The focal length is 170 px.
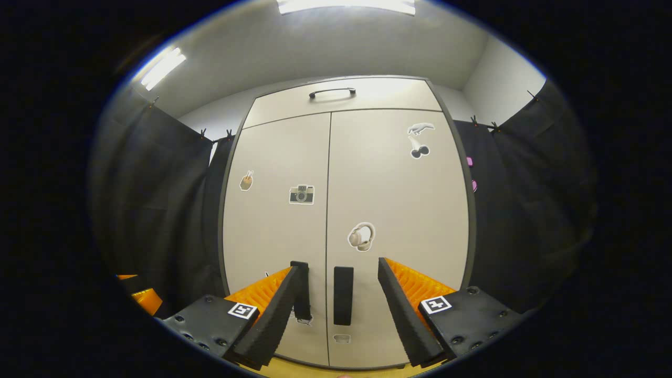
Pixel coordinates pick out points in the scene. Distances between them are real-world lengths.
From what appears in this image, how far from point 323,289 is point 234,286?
0.22 m

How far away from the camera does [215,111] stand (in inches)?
61.98

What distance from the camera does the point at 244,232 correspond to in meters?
0.32

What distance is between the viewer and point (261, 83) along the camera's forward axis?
5.278ft

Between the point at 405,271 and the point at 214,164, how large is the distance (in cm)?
115.8

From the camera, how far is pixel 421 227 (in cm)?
25.1

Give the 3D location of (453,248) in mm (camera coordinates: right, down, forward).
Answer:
(202, 109, 228)

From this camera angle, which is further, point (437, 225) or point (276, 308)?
point (437, 225)

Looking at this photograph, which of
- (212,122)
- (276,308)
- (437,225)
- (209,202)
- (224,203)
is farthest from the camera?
(212,122)

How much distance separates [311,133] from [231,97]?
2443 millimetres

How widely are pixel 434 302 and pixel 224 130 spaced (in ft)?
7.37

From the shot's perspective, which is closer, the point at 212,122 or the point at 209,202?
the point at 209,202

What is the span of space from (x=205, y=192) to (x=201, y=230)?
25.6 centimetres

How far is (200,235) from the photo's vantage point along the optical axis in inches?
26.96

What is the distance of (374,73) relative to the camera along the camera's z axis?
5.306ft

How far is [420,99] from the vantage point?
12.41 inches

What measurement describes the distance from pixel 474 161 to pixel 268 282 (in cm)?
100.6

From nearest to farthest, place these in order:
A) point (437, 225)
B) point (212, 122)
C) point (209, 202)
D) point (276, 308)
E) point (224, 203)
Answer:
point (276, 308)
point (437, 225)
point (224, 203)
point (209, 202)
point (212, 122)

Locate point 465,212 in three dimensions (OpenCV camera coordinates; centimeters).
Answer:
(23.1, 4.0, 23.6)

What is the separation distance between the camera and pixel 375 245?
0.856 ft

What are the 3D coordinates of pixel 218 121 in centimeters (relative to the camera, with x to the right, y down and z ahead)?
(-150.8, -103.7, 155.6)

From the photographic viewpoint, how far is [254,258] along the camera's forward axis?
0.30m

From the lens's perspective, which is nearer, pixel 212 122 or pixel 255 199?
pixel 255 199
